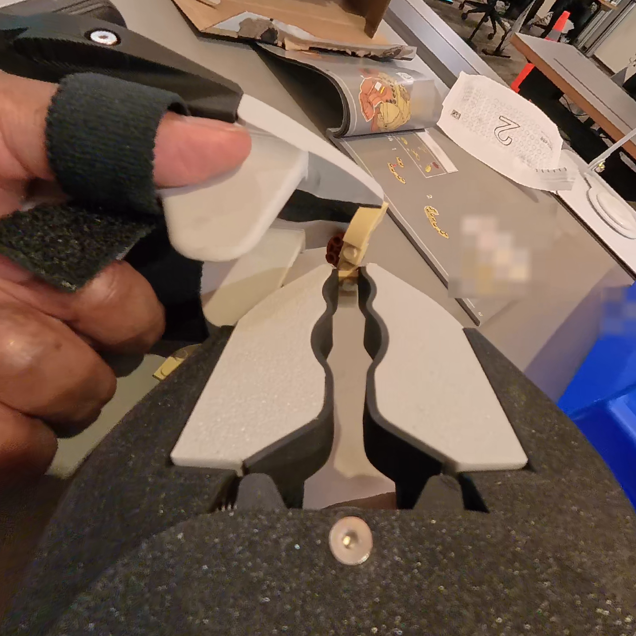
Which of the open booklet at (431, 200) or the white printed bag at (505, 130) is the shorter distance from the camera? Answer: the open booklet
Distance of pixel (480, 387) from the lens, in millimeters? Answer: 77 mm
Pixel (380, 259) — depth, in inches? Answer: 9.5 in
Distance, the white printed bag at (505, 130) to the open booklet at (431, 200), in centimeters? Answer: 21.6 cm
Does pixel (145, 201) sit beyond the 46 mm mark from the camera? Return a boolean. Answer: true
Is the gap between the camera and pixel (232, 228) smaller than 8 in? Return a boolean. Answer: true
